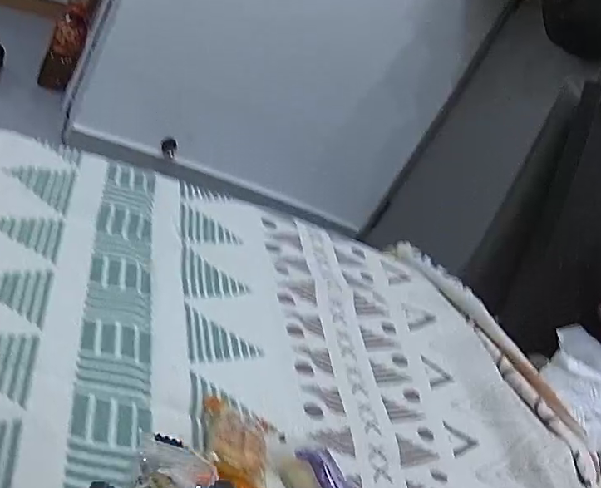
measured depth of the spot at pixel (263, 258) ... 63.8 cm
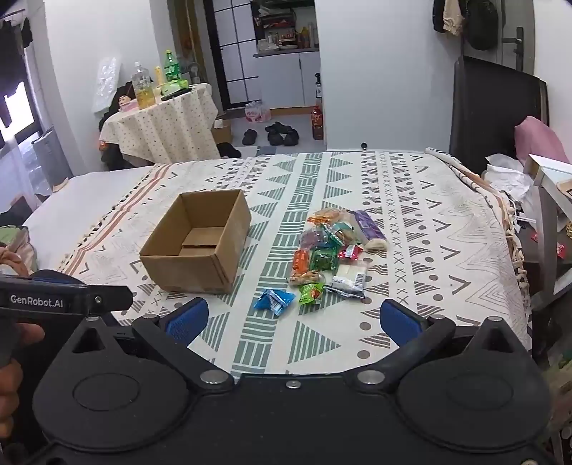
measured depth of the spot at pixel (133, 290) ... 47.9 cm
